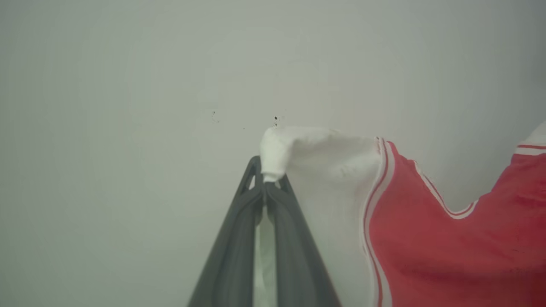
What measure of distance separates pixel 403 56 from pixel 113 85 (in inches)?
19.03

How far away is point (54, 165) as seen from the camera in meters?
0.289

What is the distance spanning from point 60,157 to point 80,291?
19.7 centimetres

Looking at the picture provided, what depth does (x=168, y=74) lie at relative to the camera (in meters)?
0.318

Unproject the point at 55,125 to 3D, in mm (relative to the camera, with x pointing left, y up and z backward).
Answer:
(313, 31, -289)

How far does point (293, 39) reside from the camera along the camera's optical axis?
0.346 m

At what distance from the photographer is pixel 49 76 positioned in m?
0.284

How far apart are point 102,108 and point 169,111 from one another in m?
0.094

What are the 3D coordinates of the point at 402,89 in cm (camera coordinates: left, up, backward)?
(-23.8, 10.5, -37.7)

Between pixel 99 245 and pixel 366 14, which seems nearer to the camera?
pixel 99 245

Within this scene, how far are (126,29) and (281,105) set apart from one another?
0.849 ft

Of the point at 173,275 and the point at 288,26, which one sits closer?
the point at 173,275

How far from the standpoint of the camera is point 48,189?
28.5 centimetres

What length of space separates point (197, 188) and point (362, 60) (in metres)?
0.355

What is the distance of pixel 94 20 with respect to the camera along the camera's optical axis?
0.291 metres

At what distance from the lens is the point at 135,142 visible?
0.315 m

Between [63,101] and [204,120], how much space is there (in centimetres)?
20.2

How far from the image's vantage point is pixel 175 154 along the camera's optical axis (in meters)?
0.327

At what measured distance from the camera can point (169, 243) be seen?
0.307m

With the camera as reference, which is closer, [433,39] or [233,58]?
[233,58]

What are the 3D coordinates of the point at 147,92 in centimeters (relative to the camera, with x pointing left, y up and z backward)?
(18.8, 8.2, -31.4)
